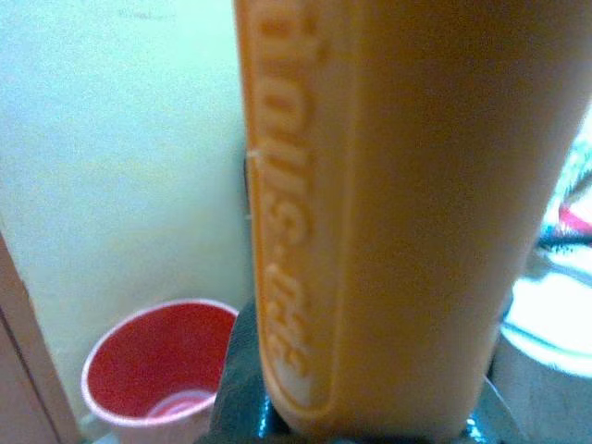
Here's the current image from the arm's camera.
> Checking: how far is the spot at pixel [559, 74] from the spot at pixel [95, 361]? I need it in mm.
768 mm
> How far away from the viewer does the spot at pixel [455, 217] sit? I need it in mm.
49 mm
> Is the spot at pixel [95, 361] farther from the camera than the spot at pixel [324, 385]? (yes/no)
yes
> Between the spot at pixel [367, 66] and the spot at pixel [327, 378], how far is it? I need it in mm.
49 mm
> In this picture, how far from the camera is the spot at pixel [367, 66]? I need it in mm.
43 mm
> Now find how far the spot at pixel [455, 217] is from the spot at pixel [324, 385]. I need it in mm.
36 mm
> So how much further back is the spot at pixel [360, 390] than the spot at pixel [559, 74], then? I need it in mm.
20 mm
